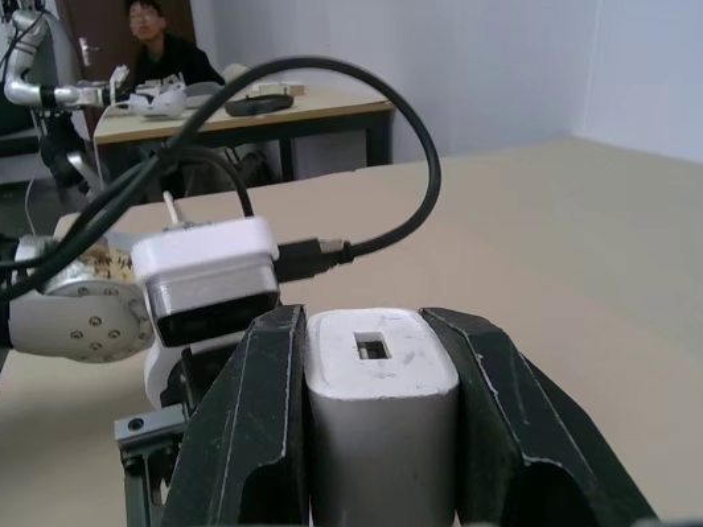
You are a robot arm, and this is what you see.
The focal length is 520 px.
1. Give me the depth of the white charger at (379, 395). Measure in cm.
Maybe 7.0 cm.
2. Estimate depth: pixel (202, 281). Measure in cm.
Pixel (202, 281) sits about 16.6 cm away.
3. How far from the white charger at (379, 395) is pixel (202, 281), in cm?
Looks like 11.0 cm.
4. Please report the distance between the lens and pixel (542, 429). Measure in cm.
About 6.2 cm.
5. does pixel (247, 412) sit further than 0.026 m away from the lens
Yes
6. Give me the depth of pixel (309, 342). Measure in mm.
The depth is 83 mm.
